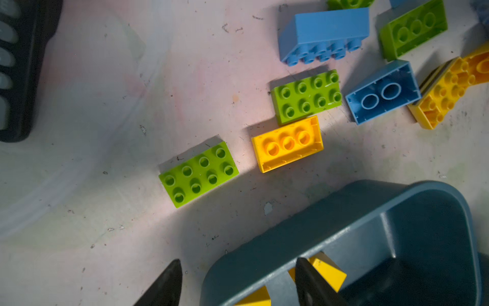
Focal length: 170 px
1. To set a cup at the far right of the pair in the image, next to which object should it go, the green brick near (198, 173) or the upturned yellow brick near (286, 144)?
the upturned yellow brick
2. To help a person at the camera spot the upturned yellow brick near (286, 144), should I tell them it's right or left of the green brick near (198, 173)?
right
